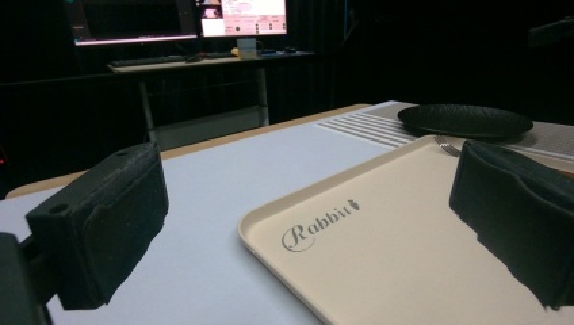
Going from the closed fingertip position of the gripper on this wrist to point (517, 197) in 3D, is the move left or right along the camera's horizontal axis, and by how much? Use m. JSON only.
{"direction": "right", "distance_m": 0.046}

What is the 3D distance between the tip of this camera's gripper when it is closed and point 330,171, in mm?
295

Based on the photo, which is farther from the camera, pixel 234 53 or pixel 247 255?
pixel 234 53

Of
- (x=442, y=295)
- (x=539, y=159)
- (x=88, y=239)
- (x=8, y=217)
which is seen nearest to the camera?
(x=88, y=239)

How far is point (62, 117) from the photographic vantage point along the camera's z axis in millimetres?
1480

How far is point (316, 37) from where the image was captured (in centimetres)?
211.5

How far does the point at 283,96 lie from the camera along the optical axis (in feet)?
6.82

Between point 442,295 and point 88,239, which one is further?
point 442,295

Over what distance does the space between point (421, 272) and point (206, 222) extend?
0.20 m

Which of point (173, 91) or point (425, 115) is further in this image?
point (173, 91)

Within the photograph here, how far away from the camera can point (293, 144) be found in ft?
1.66

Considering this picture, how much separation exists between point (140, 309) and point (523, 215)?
22.8cm

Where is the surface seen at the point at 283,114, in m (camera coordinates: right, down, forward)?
(-0.026, -0.348, 2.119)

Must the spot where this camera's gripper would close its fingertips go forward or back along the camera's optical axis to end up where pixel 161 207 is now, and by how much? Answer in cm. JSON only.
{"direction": "back", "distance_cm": 2.1}

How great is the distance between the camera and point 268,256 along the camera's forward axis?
24.8 centimetres

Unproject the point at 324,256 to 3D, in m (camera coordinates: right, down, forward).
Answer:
(0.031, 0.078, 0.244)

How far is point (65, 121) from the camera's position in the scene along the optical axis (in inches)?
58.59

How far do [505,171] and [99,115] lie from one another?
6.022 ft

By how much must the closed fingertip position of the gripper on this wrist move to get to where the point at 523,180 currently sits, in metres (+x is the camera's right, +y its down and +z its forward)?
(0.047, 0.002, -0.041)

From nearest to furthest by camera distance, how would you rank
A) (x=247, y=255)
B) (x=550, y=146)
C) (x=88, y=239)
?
1. (x=88, y=239)
2. (x=247, y=255)
3. (x=550, y=146)

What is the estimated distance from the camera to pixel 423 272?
0.22 m

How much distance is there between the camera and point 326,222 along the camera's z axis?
287 mm

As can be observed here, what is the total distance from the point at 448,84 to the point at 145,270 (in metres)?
0.90

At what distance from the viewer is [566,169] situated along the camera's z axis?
1.219 feet

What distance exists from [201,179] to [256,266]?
7.42 inches

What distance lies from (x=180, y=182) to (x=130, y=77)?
0.89 metres

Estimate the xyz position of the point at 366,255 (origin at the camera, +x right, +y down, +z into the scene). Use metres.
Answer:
(0.066, 0.077, 0.244)
